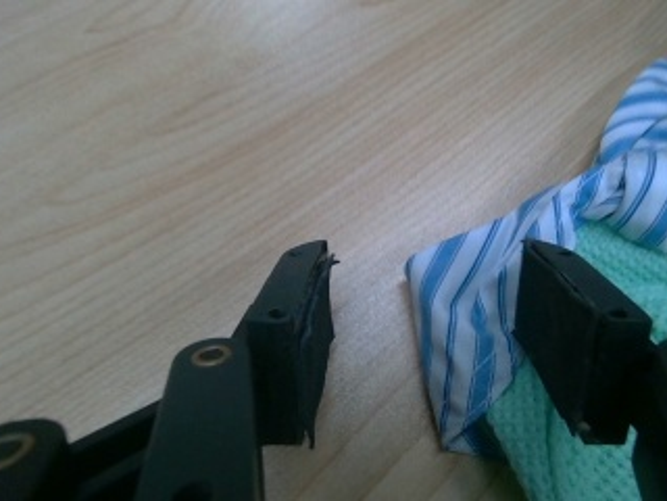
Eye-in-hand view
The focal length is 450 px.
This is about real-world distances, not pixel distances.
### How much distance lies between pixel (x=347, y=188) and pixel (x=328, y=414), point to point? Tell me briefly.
Estimated: 6.2cm.

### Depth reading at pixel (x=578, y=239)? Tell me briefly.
About 10.2cm.

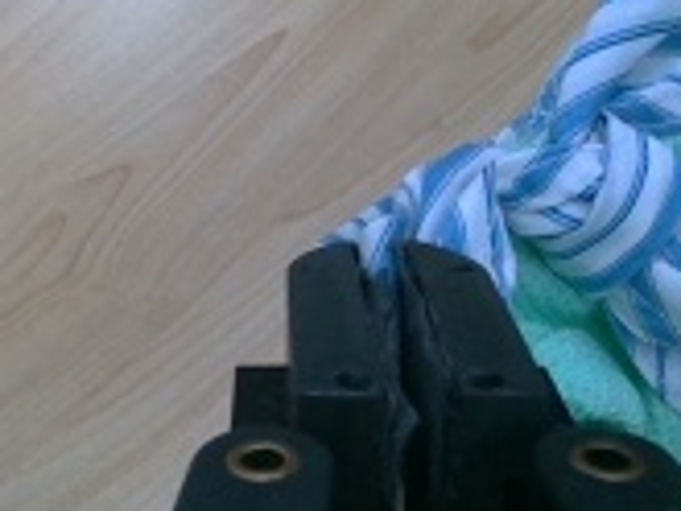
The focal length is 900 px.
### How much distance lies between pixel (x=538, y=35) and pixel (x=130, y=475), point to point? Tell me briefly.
Estimated: 19.1cm.

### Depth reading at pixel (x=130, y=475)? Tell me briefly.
About 22.1cm.

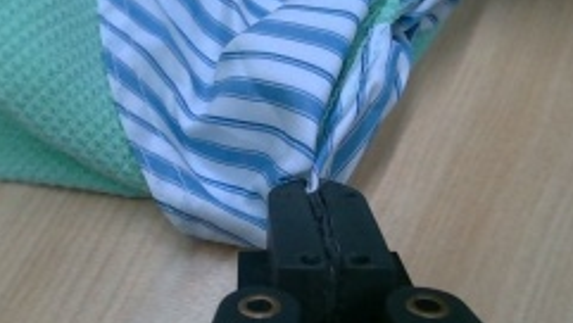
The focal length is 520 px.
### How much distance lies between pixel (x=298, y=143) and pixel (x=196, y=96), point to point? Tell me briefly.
Estimated: 2.9cm.

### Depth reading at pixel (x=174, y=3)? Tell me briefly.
About 12.3cm.

